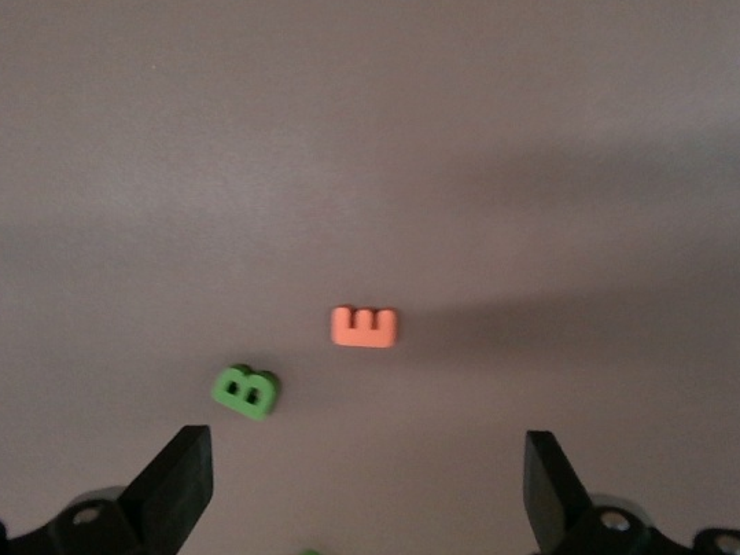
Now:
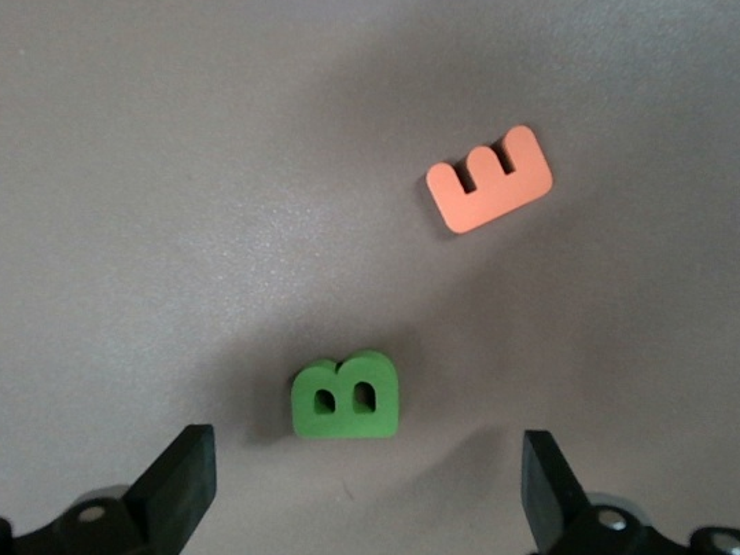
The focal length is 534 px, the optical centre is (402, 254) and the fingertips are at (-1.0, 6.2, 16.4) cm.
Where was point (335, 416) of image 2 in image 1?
[235, 397]
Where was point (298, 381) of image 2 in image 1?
[225, 371]
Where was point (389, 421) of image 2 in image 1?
[260, 413]
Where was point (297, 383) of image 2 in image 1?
[224, 372]
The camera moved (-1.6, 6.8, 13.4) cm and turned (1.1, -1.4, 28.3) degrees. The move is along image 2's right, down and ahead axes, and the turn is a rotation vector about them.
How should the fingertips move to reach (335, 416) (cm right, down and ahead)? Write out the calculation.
Match in image 1: (235, 397)
Lens distortion: small
With the camera's turn undone = (235, 397) rotated by (-1.1, 1.4, -28.3) degrees = (338, 466)
Disparity in y = 466 - 416 = 50 px
Pixels from centre = 466 - 254 = 212 px
Depth = (focal length * move down - pixels from centre * move ahead) / disparity = (534 * 6.8 - 212 * 13.4) / 50 = (3631.2 - 2840.8) / 50 = 790.4 / 50 = 15.8 cm
Right of the camera = (x - centre x) * depth / focal length = (335 - 402) * 15.8 / 534 = -2.0 cm
Down from the camera = (y - centre y) * depth / focal length = (416 - 254) * 15.8 / 534 = 4.8 cm
From the fingertips = (right, down, depth) - fingertips = (-2.0, 4.8, 15.8) - (-1.0, 6.2, 16.4) = (-1.0, -1.4, -0.6) cm
Would the fingertips close on that exact spot? maybe
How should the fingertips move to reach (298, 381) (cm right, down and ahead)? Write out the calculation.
Match in image 1: (225, 371)
Lens distortion: small
With the camera's turn undone = (225, 371) rotated by (-1.1, 1.4, -28.3) degrees = (317, 448)
Disparity in y = 448 - 381 = 67 px
Pixels from centre = 448 - 254 = 194 px
Depth = (focal length * move down - pixels from centre * move ahead) / disparity = (534 * 6.8 - 194 * 13.4) / 67 = (3631.2 - 2599.6) / 67 = 1031.6 / 67 = 15.4 cm
Right of the camera = (x - centre x) * depth / focal length = (298 - 402) * 15.4 / 534 = -3.0 cm
Down from the camera = (y - centre y) * depth / focal length = (381 - 254) * 15.4 / 534 = 3.7 cm
From the fingertips = (right, down, depth) - fingertips = (-3.0, 3.7, 15.4) - (-1.0, 6.2, 16.4) = (-2.0, -2.5, -1.0) cm
Would the fingertips close on that exact spot? no
